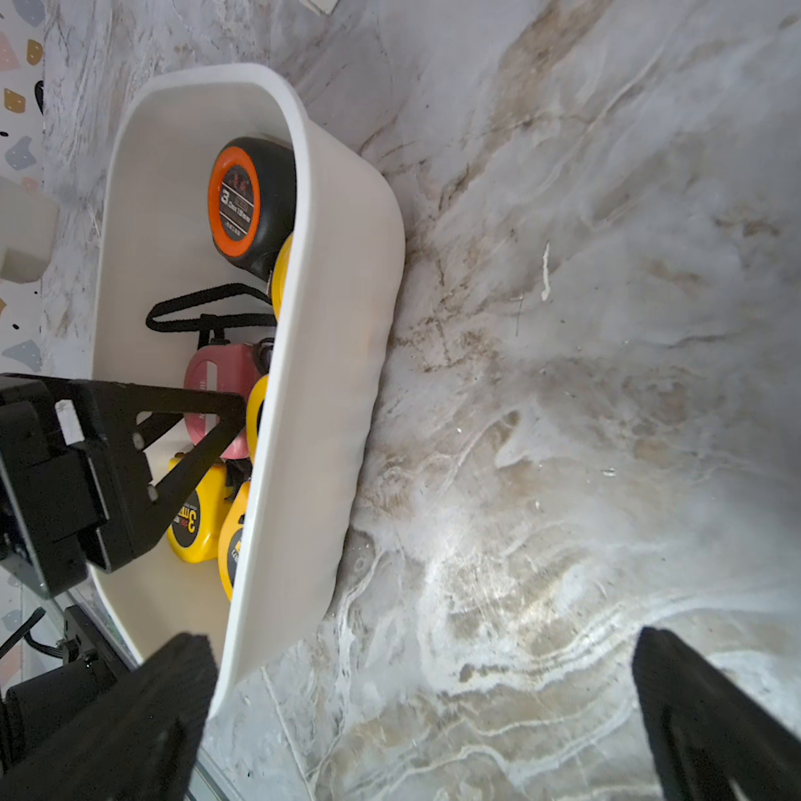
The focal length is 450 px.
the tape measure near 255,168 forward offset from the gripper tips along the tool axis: 5.8 in.
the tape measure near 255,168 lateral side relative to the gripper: Left.
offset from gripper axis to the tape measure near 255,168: 2.9 in left, 3.3 in up.
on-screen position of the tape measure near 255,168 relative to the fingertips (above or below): Above.
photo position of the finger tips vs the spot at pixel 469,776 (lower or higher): Higher.
